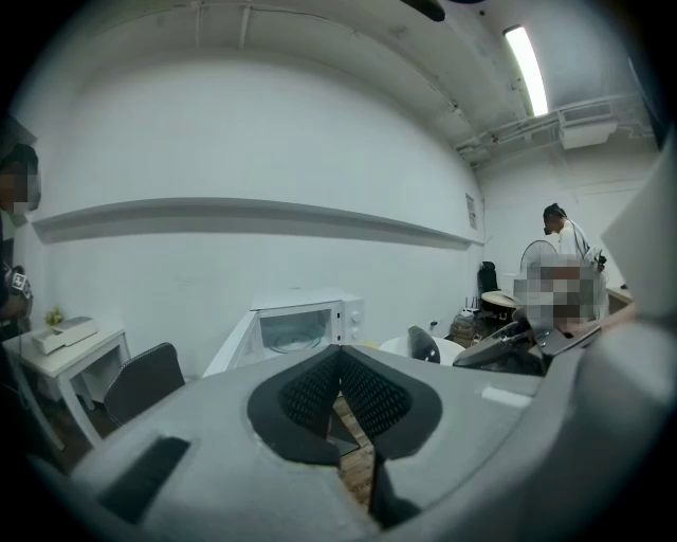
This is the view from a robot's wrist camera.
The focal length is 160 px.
<question>What's the depth to pixel [346, 251]? In millimetres, please. Tell me briefly.</question>
<answer>Depth: 1173 mm.</answer>
<question>Who's closer to the camera, pixel [308, 252] or pixel [308, 183]? Tell me briefly.</question>
<answer>Going with pixel [308, 183].</answer>
<question>I'm checking: pixel [198, 251] further than 360 mm from the camera? True or false?</question>
<answer>True.</answer>
